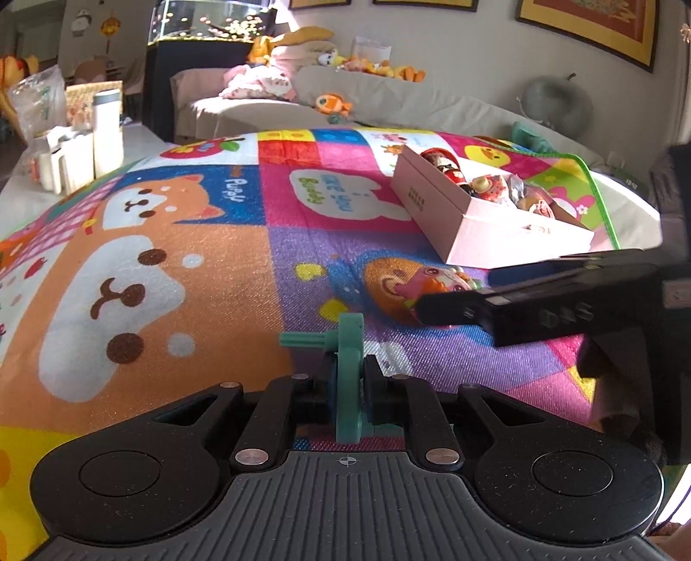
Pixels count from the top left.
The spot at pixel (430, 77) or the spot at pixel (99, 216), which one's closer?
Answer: the spot at pixel (99, 216)
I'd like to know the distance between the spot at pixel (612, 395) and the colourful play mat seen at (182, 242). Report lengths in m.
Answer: 0.31 m
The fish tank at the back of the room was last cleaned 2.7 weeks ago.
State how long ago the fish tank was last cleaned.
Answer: The fish tank was last cleaned 2.7 weeks ago.
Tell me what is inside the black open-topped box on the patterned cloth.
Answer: The box is pink, not black; it holds small colourful items.
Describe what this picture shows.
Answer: A black gripper is in front of a teal object over a brightly patterned cloth with cartoon animals, with a box of small items, another black robotic arm and a sofa beyond.
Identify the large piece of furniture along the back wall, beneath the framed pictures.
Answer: It is a pale sofa with plush toys on it.
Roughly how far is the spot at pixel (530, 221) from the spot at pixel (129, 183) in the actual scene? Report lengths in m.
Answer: 0.44 m
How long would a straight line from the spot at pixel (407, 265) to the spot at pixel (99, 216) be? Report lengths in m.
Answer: 0.30 m
